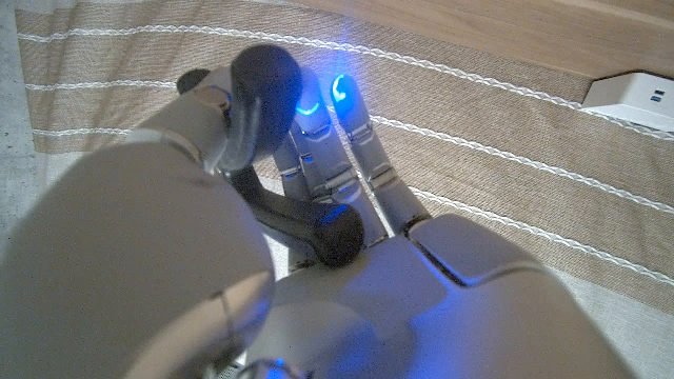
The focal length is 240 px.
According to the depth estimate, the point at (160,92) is 52.2 cm from the camera.
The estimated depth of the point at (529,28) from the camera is 30.5 cm.
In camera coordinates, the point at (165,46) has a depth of 50.2 cm.
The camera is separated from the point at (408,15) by 36.0 cm.
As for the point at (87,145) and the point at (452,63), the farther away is the point at (87,145).
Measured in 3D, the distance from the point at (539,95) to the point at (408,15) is 25.2 cm.
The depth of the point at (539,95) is 39.2 cm.
